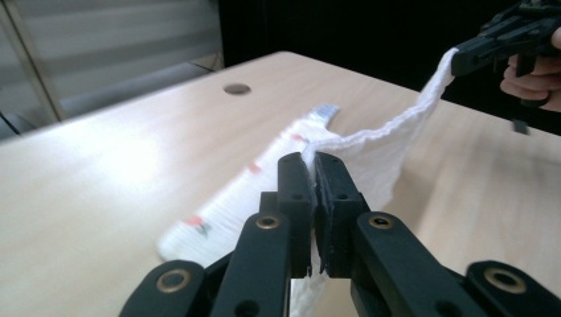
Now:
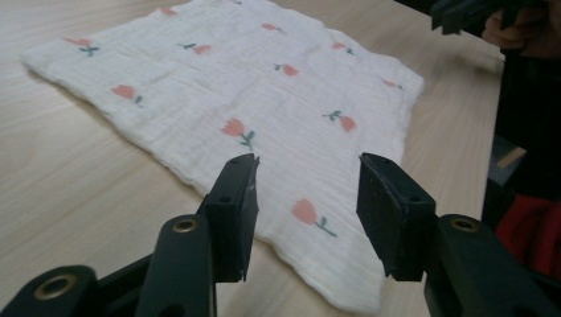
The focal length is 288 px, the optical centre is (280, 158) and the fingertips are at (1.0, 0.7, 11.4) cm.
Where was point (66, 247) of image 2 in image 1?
out of view
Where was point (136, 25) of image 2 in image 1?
[233, 191]
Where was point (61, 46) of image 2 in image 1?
[183, 231]
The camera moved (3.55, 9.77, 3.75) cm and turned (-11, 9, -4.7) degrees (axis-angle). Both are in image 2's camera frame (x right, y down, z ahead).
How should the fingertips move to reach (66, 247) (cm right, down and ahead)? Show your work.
In image 1: out of view, so can't triangulate
Depth by eye ≈ 13.4 cm
Right of the camera ≈ -10.1 cm
Down from the camera ≈ 4.2 cm
From the fingertips = (right, down, depth) - fingertips = (-10.1, 4.2, 13.4) - (1.0, 0.7, 11.4) = (-11.1, 3.5, 2.0) cm
Would the fingertips close on that exact spot? no
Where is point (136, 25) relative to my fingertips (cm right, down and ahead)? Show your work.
In image 1: (233, 191)
Lens distortion: small
Without the rotation = (233, 191) rotated by (11, -9, 4.7) degrees = (185, 130)
Shift in y = 130 - 25 = 105 px
Pixels from centre = 130 - 158 = -28 px
Depth = (focal length × move down - pixels from centre × move ahead) / shift = (288 × 9.77 - (-28) × 3.75) / 105 = (2813.76 - (-105)) / 105 = 2918.76 / 105 = 27.8 cm
Right of the camera ≈ -14.0 cm
Down from the camera ≈ -13.0 cm
From the fingertips = (right, down, depth) - fingertips = (-14.0, -13.0, 27.8) - (1.0, 0.7, 11.4) = (-15.0, -13.7, 16.4) cm
Would the fingertips close on that exact spot? no
